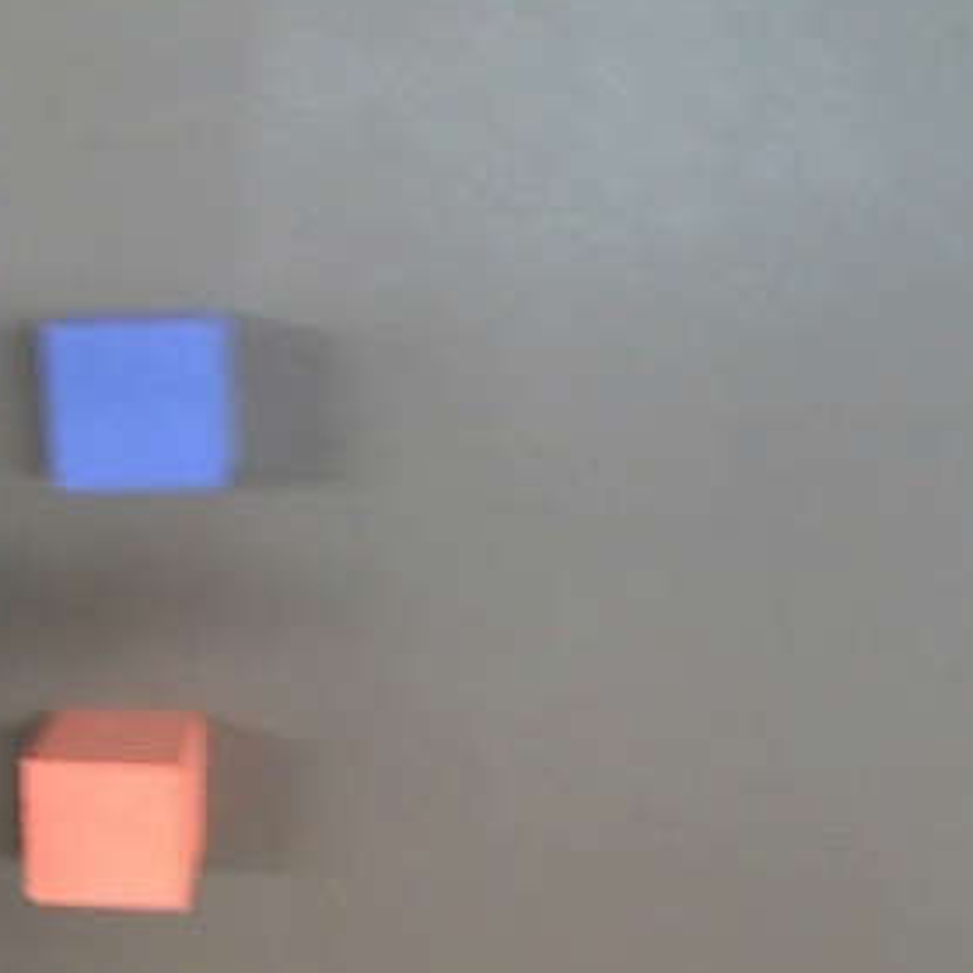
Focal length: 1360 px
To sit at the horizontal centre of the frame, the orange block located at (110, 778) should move right.
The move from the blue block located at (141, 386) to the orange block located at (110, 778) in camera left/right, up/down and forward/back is 0.020 m to the left, 0.148 m down and 0.048 m forward.
